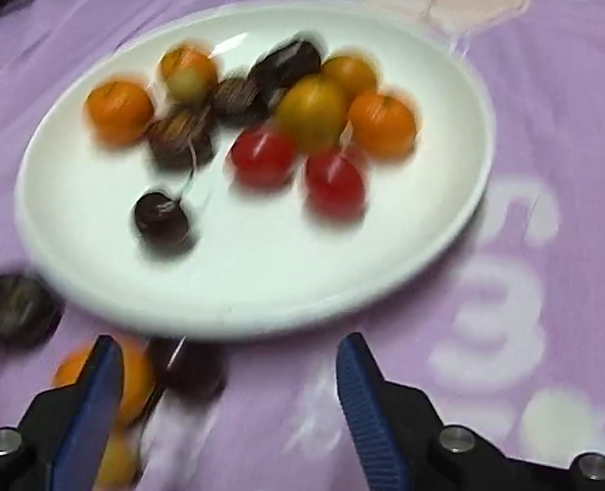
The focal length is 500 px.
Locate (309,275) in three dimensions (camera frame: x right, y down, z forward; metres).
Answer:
(0.003, 0.013, 0.214)

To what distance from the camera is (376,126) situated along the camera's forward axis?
9.35 inches

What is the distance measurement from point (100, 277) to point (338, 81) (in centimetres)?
15.7

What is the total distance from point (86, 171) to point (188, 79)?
0.081m

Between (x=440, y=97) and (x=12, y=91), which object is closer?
(x=440, y=97)

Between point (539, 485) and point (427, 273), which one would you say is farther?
point (427, 273)

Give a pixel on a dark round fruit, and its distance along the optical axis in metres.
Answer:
(164, 217), 0.218 metres

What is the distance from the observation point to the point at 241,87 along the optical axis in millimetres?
270

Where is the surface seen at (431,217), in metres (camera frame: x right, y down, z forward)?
(0.057, -0.012, 0.212)

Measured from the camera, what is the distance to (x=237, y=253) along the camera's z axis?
22.7cm

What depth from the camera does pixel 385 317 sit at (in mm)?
206

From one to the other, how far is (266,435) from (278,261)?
0.255 ft

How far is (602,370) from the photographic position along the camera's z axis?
17.3 centimetres

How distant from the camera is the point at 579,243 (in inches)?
8.33

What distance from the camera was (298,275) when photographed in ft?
0.705

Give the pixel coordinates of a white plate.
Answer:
[441, 210]

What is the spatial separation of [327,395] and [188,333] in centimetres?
6.0

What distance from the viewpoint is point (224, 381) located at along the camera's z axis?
194 mm

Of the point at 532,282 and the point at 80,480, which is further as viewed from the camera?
the point at 532,282
